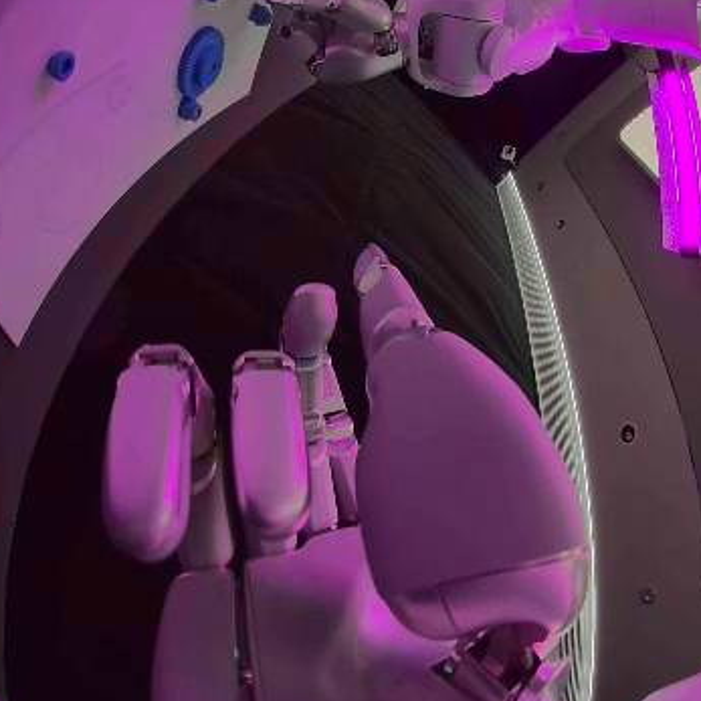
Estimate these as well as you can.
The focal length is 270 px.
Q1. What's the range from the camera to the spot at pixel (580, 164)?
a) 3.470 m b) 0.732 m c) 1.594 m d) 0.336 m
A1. c

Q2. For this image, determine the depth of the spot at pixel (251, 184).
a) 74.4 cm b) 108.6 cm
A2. a

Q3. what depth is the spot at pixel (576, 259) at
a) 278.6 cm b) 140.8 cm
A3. b

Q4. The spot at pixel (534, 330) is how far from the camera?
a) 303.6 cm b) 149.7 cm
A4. b

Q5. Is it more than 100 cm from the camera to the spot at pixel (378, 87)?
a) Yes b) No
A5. a

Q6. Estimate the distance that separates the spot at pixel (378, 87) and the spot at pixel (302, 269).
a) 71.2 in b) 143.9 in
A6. a

